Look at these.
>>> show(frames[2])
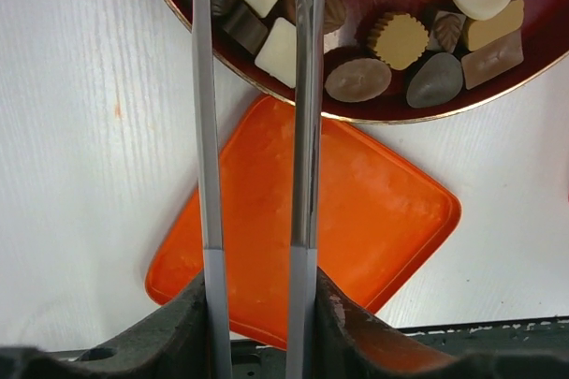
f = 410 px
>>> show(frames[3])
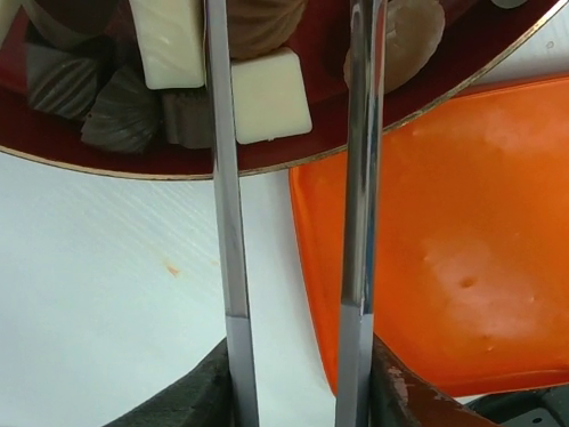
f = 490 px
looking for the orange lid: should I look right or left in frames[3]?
right
